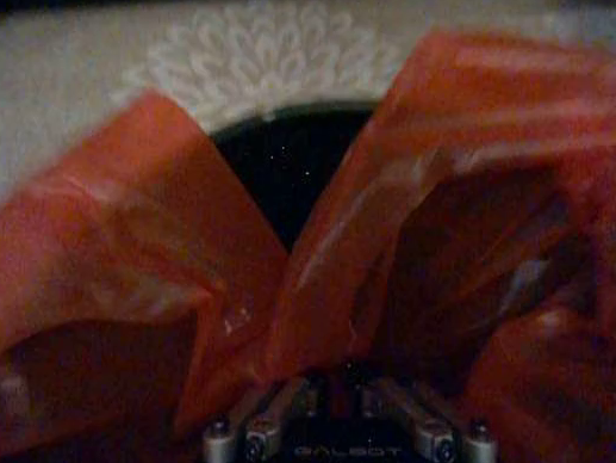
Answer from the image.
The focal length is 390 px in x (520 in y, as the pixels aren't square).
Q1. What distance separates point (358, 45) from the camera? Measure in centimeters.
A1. 62.6cm

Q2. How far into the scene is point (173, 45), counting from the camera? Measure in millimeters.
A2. 604mm

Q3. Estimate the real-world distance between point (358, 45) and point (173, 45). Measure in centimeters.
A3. 28.8cm

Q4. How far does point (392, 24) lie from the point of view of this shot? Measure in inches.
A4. 25.9in

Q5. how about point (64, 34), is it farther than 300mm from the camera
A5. yes

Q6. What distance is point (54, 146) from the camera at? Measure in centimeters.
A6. 49.8cm

